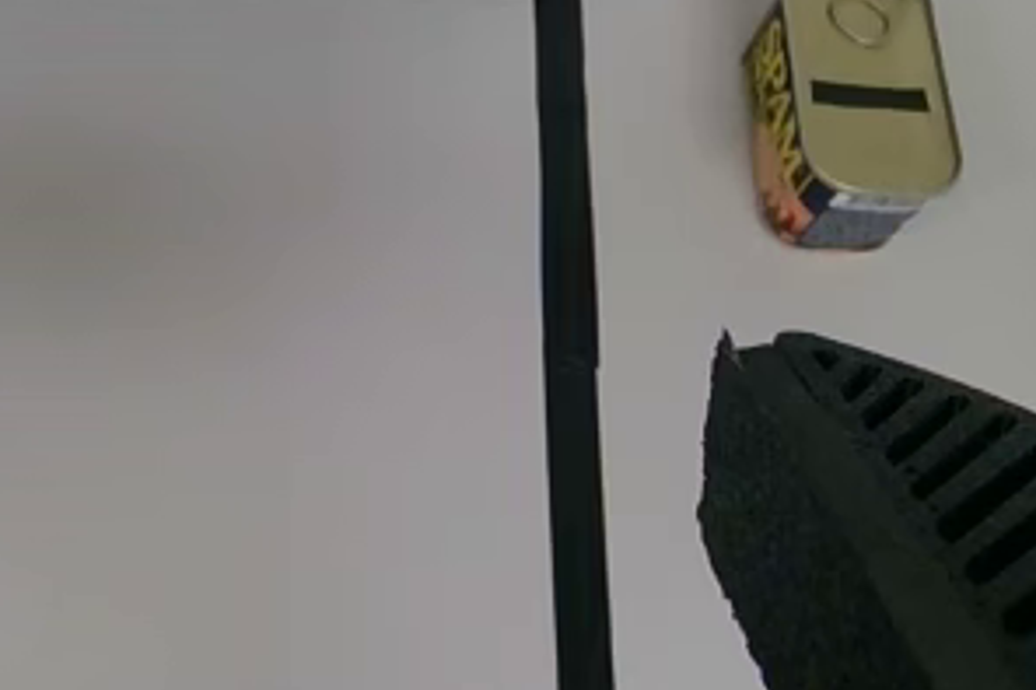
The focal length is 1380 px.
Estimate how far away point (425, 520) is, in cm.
44.6
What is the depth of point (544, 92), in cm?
51.9
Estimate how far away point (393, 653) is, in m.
0.427
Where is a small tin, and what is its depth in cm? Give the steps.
Position in the image: (859, 148)
Opposite edges: (754, 119), (942, 81)
Size in pixels = √((942 - 754)² + (119 - 81)²) = 192 px
Real size ≈ 6.4 cm
Distance from the camera = focal length × real size / size in pixels = 1380 × 6.4 / 192 = 46.0 cm
